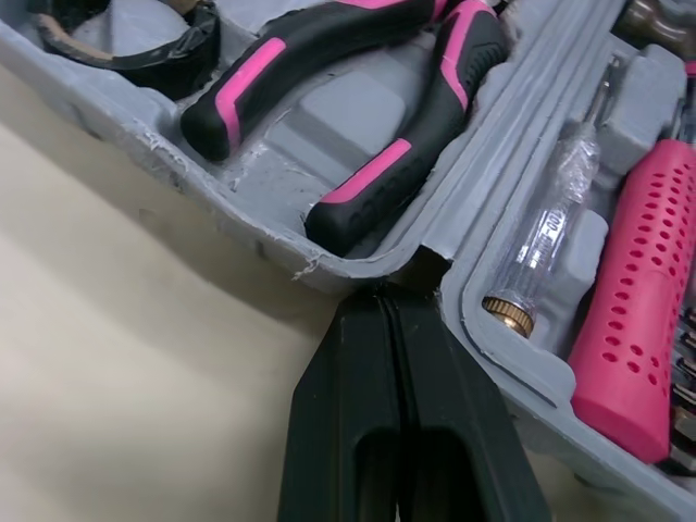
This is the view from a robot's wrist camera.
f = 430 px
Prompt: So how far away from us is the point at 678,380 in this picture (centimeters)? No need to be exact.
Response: Estimated at 10 centimeters.

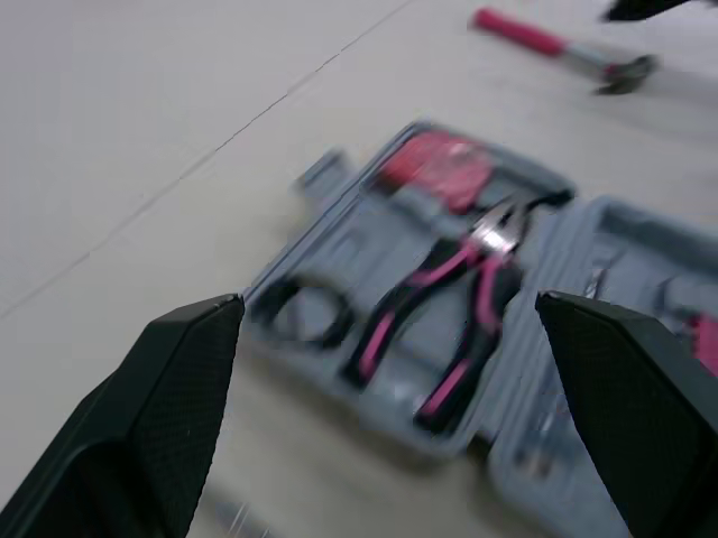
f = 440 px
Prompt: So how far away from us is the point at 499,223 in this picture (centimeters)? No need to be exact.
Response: Estimated at 25 centimeters.

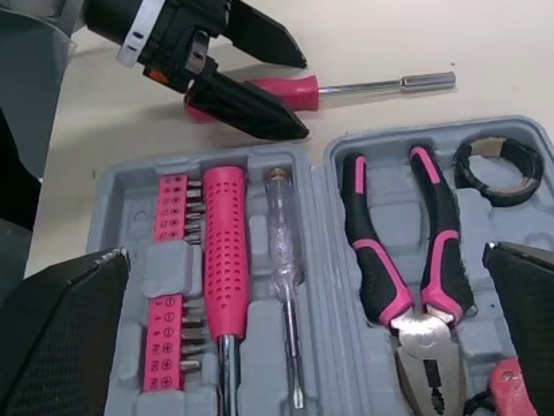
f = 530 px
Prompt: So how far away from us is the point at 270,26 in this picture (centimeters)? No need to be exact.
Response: Estimated at 35 centimeters.

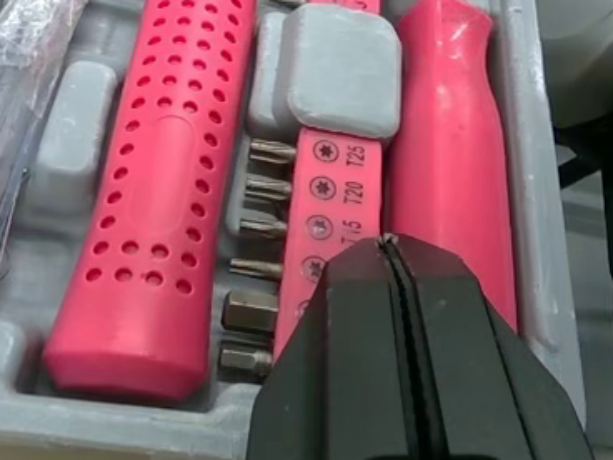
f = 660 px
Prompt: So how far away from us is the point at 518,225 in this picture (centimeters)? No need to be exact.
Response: Estimated at 12 centimeters.

